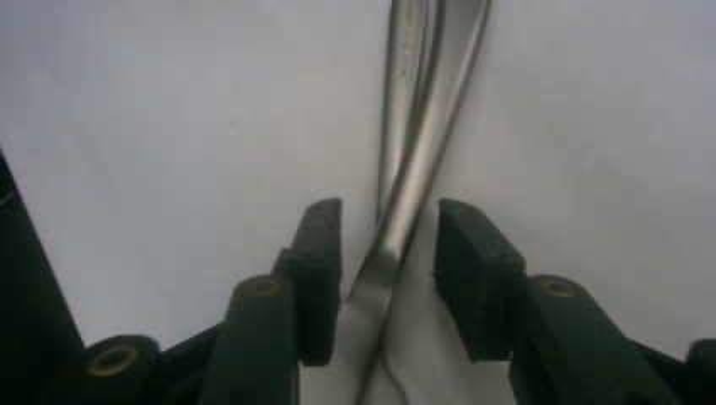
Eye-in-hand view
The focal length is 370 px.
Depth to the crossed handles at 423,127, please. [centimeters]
The crossed handles at 423,127 sits about 12.2 cm away.
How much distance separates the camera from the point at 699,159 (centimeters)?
The depth is 11.0 cm.
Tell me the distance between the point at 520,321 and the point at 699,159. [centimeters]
About 9.1 cm, straight-line.
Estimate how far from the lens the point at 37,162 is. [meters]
About 0.150 m from the camera.
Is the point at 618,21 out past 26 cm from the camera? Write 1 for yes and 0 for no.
0
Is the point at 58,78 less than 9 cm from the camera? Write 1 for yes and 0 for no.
0
